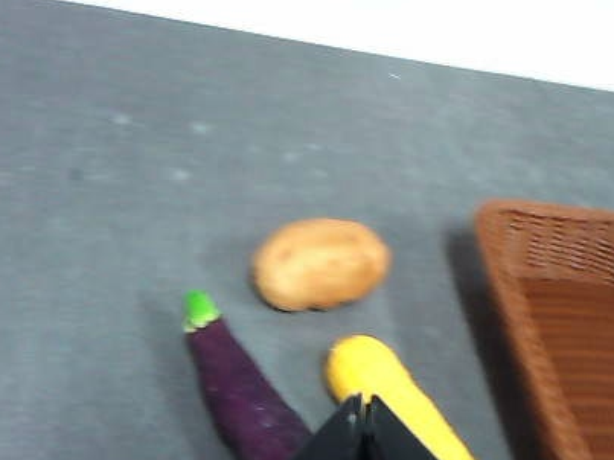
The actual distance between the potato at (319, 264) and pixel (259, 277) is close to 41 mm.
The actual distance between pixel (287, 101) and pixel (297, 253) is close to 269 mm.
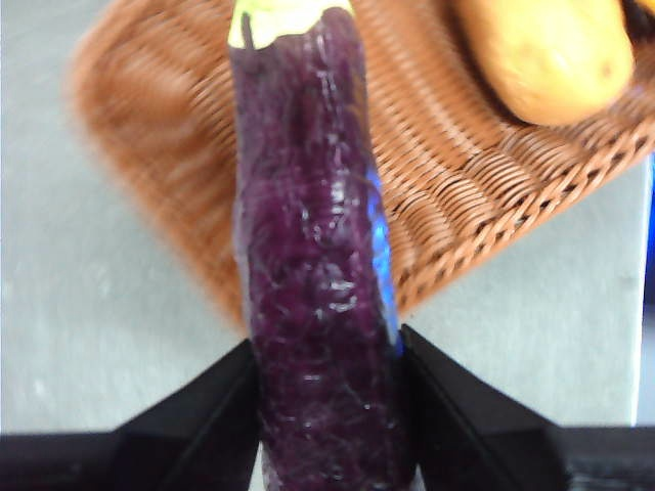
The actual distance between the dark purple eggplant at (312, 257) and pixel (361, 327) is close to 18 mm.
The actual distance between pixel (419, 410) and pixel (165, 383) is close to 360 mm.
